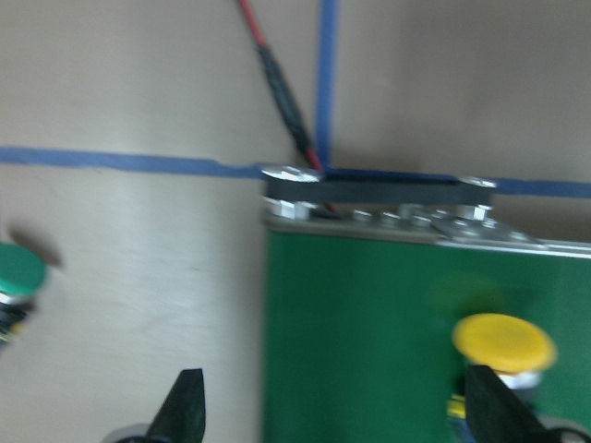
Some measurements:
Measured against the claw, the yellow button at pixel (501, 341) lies right.
